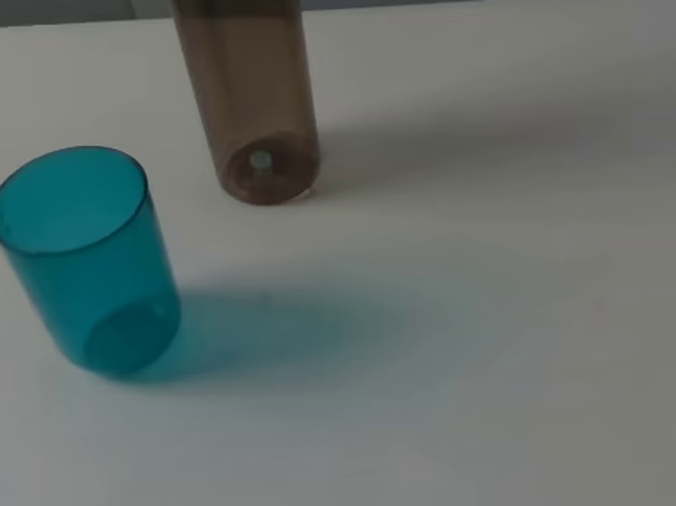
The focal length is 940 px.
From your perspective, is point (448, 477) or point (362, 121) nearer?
point (448, 477)

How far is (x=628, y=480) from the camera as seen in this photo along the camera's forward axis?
0.400 metres

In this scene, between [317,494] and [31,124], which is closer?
[317,494]

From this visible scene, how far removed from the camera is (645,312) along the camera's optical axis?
45.7 centimetres

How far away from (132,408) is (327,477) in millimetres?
99

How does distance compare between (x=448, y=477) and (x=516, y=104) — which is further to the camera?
(x=516, y=104)

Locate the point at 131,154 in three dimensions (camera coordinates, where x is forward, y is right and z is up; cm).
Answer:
(56.1, -12.2, 5.8)

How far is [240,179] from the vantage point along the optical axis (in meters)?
0.512

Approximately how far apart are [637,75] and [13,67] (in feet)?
1.284

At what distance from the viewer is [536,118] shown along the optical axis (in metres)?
0.554

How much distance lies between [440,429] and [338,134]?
0.207 metres

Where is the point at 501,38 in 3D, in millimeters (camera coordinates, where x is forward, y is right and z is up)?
(604, 103, 136)

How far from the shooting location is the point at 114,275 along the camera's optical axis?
403 millimetres

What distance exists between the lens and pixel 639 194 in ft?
1.668

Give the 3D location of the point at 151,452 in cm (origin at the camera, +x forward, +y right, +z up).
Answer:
(42.5, -8.4, -9.0)

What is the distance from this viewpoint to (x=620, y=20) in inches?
23.94

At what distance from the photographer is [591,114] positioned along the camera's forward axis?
55.3 centimetres

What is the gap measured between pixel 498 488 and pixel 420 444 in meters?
0.038

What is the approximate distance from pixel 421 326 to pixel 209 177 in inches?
6.41

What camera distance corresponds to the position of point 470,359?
445 millimetres

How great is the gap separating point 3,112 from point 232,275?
0.206 meters
